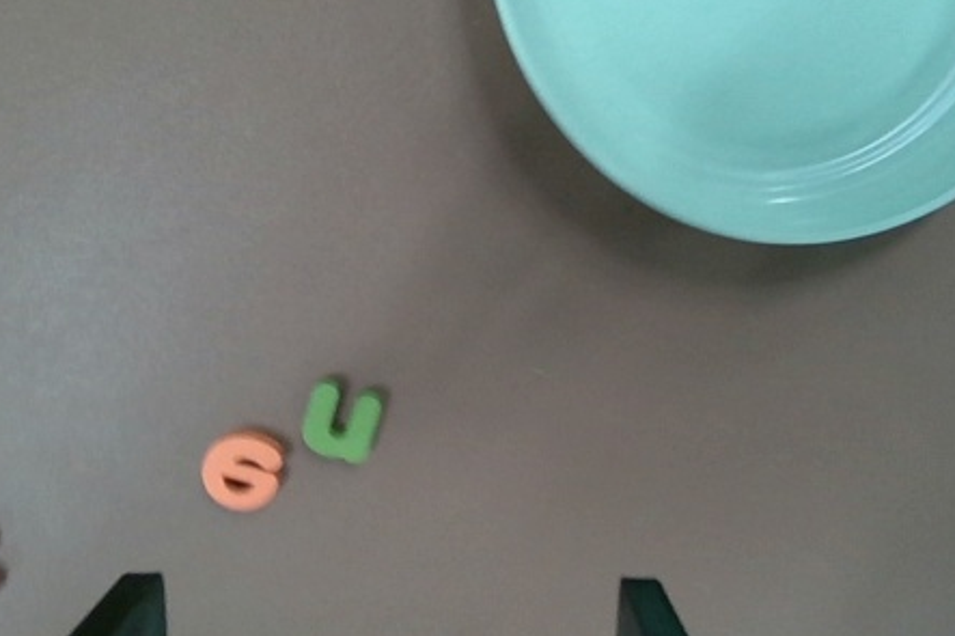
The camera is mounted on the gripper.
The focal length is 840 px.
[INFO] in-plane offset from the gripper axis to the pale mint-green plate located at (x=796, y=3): 4.8 in to the right / 5.6 in up
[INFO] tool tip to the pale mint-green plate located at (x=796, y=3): 8.7 in
